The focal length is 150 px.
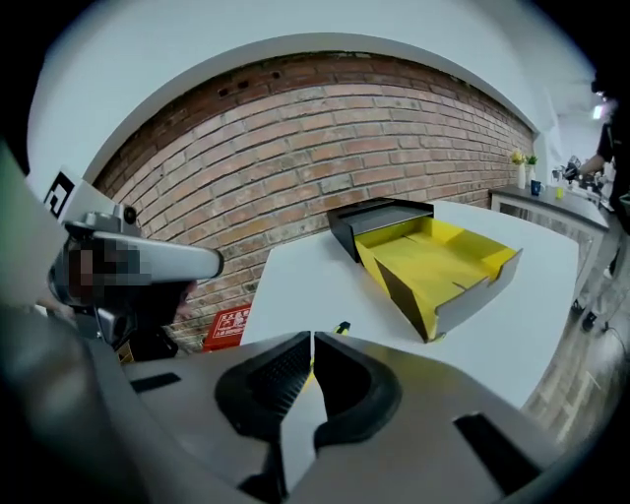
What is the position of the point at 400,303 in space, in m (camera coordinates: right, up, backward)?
(0.104, -0.058, -0.164)

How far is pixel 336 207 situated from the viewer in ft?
1.741

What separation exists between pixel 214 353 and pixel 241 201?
0.521m

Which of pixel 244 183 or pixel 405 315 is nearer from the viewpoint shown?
pixel 405 315

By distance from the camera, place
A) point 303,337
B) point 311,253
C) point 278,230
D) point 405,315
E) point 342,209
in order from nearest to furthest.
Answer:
point 303,337 < point 405,315 < point 311,253 < point 342,209 < point 278,230

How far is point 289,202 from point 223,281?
0.428 m

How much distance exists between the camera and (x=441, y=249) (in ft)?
0.783

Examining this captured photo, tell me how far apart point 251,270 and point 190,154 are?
0.502 meters

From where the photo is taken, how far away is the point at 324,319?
196 millimetres

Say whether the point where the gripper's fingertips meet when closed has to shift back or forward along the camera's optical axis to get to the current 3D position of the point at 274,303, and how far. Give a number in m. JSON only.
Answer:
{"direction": "forward", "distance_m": 0.149}

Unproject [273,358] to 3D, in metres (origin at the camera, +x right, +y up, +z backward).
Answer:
(-0.022, -0.054, -0.068)

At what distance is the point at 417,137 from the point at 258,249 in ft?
2.673

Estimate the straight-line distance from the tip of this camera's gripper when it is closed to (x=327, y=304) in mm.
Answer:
117

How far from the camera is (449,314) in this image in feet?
0.340

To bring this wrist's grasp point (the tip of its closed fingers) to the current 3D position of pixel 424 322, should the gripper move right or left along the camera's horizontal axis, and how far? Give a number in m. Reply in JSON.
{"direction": "right", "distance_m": 0.113}

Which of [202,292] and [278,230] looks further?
[202,292]

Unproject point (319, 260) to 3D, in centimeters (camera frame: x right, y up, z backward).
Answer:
(1.0, -0.9, -35.6)

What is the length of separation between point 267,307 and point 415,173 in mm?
731

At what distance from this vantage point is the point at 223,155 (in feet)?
1.325

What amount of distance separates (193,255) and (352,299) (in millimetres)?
201

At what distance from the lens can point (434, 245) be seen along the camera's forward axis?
0.256 meters

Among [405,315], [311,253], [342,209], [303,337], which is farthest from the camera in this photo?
[342,209]

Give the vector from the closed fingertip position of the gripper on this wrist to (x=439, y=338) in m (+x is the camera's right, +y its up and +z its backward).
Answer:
(0.136, -0.031, -0.010)

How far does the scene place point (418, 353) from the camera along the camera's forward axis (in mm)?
115

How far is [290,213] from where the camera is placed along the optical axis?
1.696 feet

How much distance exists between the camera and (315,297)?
0.792 ft

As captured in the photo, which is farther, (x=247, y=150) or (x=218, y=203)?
(x=218, y=203)
